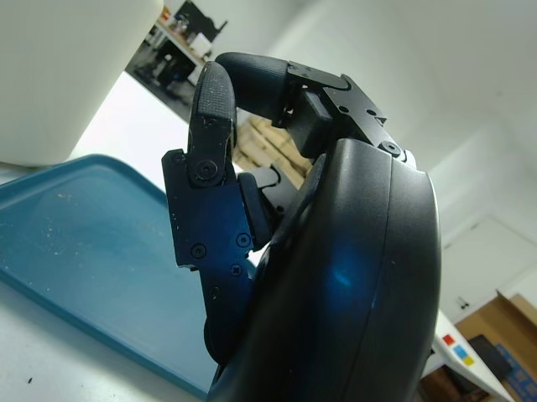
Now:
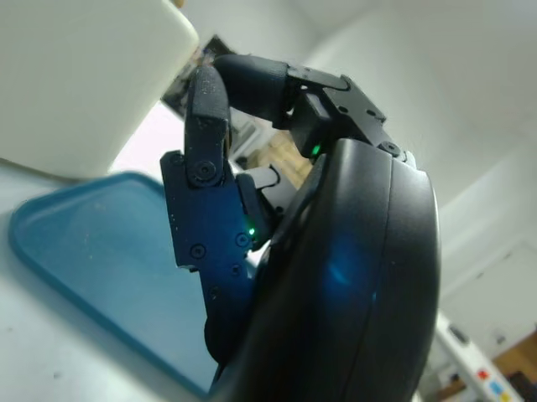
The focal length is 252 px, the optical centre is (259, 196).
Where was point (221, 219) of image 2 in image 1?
moved
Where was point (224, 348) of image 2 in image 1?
on the gripper
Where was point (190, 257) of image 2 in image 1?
on the gripper
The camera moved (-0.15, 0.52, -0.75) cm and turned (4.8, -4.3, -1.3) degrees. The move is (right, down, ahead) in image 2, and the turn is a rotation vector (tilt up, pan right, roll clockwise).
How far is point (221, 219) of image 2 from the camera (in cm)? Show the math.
Match in image 1: it moved, so can't triangulate
Depth by eye ~ 7.2 cm
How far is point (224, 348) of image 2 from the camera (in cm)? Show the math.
Match in image 1: it moves with the camera, so can't triangulate
Depth by eye ~ 6.6 cm
